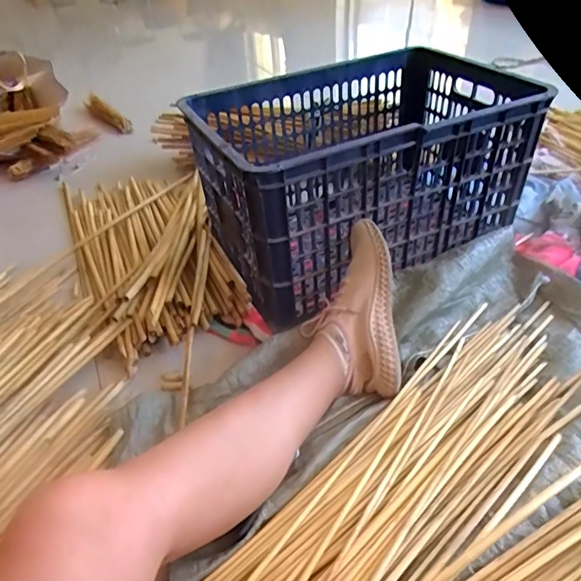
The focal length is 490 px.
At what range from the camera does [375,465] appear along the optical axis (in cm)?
54.7

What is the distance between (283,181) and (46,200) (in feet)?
3.398

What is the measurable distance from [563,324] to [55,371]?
0.726 meters

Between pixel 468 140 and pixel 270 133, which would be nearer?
pixel 468 140

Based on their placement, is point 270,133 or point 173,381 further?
point 270,133

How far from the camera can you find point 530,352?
2.166 ft

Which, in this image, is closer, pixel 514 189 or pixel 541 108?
pixel 541 108

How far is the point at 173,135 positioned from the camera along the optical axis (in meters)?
1.234

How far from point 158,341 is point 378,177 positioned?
0.416 m

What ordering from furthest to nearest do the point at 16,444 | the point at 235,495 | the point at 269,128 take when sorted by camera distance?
1. the point at 269,128
2. the point at 16,444
3. the point at 235,495

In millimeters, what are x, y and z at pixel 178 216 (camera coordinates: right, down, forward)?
(-226, -150, 986)

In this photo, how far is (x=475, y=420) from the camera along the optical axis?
0.574 metres

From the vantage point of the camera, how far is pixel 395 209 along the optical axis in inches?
28.07

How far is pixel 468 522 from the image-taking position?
18.67 inches

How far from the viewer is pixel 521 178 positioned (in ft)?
2.587

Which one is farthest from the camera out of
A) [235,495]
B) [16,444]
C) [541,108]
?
[541,108]

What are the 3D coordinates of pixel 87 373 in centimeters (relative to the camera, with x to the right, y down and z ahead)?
(-30.1, 12.4, 72.5)

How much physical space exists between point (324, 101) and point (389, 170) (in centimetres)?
32.5

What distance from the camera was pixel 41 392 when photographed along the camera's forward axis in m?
0.680

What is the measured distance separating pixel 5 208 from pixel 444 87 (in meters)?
1.221

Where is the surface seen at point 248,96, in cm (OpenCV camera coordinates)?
(-7.3, -33.5, 84.5)

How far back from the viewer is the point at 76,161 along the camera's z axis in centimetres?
142.3

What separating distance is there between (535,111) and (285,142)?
0.439m
